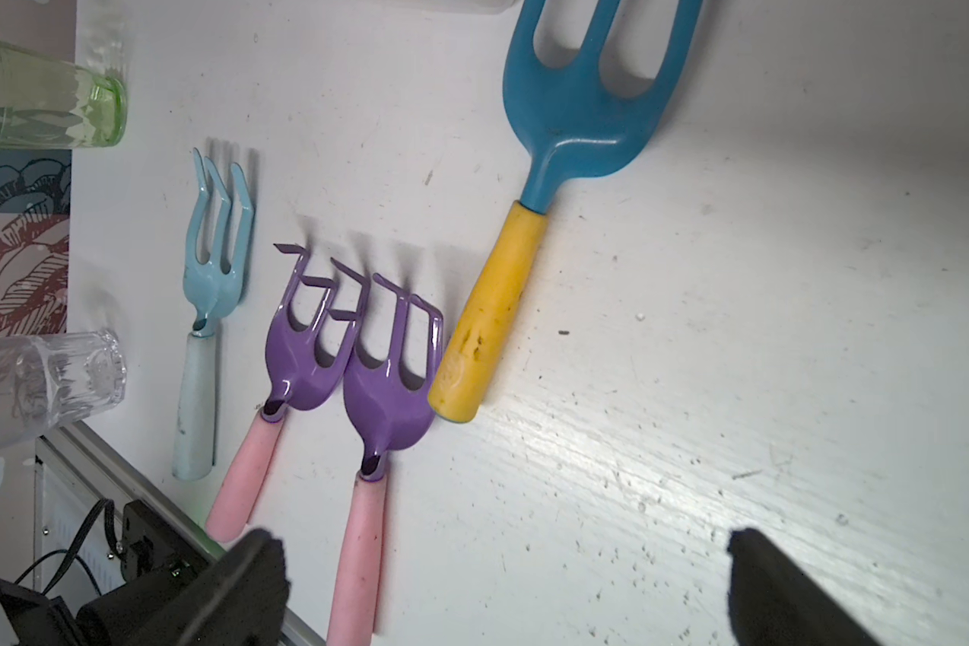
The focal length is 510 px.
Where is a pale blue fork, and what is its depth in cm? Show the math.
Position in the image: (209, 284)
Opposite edges: (201, 477), (223, 183)
Span in pixels = √((223 - 201)² + (477 - 183)²) = 295 px
Physical span ≈ 20.0 cm
Depth = focal length × physical span / span in pixels = 510 × 20.0 / 295 = 34.6 cm
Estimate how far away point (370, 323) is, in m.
0.29
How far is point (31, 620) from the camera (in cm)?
31.9
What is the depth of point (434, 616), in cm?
28.0
